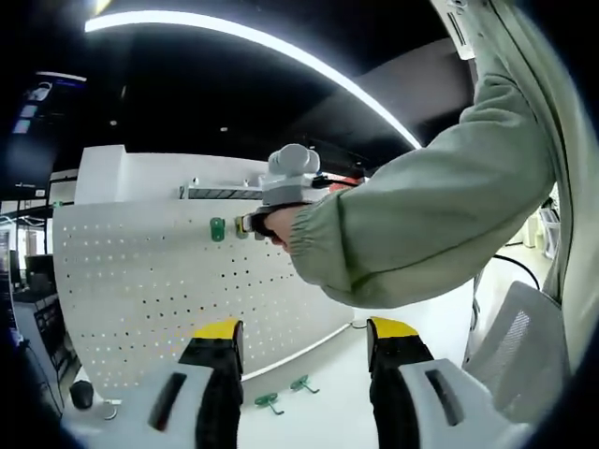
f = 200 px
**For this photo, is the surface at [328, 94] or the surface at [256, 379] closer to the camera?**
the surface at [256, 379]

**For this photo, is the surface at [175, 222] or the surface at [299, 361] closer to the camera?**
the surface at [175, 222]

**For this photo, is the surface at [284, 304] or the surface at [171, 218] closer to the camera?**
the surface at [171, 218]

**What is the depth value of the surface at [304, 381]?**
297 mm

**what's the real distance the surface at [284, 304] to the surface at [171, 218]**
286 mm

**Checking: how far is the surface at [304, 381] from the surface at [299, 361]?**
86 mm

